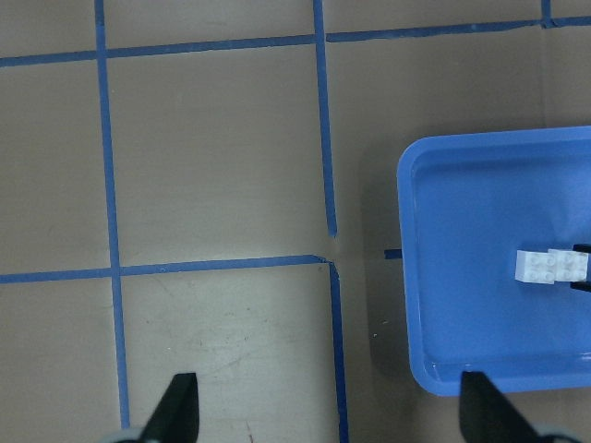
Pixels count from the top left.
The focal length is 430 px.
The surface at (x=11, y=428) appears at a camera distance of 48 centimetres.
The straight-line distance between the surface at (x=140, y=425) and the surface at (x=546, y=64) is 60 centimetres.
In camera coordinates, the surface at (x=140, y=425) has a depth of 47 centimetres.
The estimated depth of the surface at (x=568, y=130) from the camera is 43 centimetres.
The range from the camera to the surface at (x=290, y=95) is 47 centimetres.
